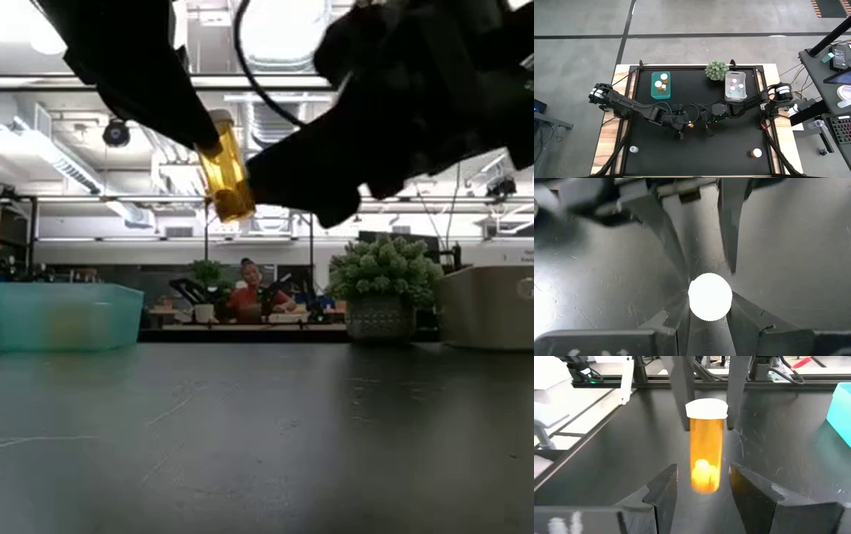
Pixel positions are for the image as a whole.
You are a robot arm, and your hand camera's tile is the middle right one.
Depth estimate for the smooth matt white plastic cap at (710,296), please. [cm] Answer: Roughly 9.4 cm
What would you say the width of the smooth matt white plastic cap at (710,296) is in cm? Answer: Roughly 2.5 cm
